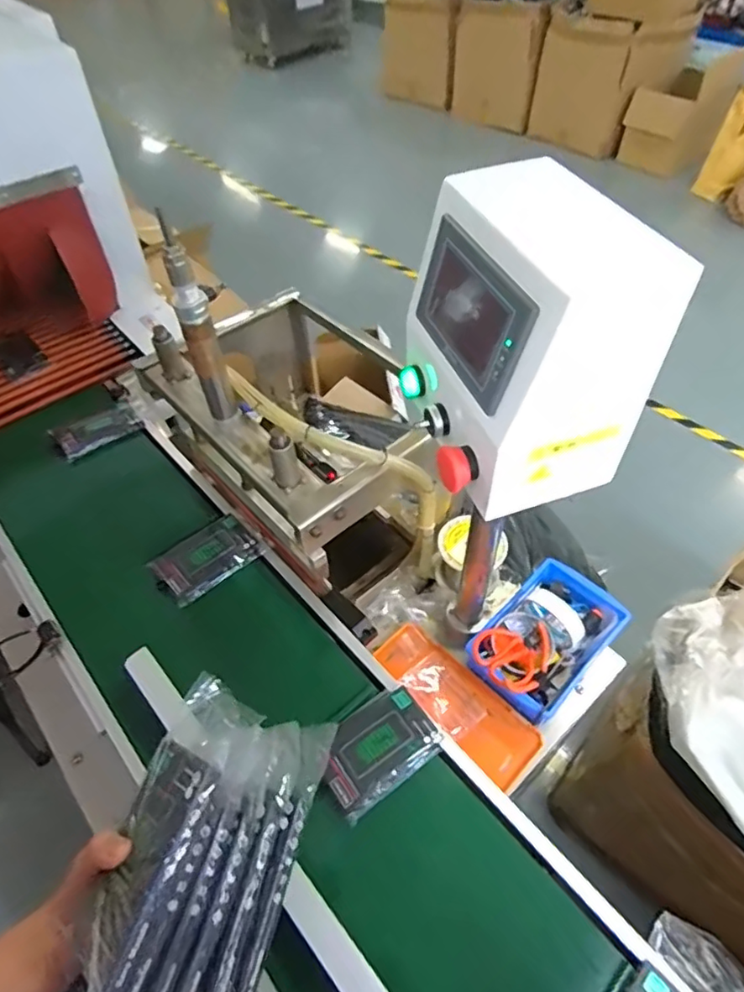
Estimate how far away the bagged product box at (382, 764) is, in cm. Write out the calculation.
Endpoints: (329, 791), (423, 711)
Real span ≈ 14.3 cm
Apparent span = √((423 − 329)² + (791 − 711)²) = 123 px
Focal length ≈ 580 px
Depth = focal length × real span / apparent span = 580 × 14.3 / 123 = 67.4 cm
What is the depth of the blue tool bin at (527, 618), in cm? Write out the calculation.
Endpoints: (592, 582), (497, 693)
Real span ≈ 20.4 cm
Apparent span = √((592 − 497)² + (693 − 582)²) = 146 px
Depth = focal length × real span / apparent span = 580 × 20.4 / 146 = 81.0 cm
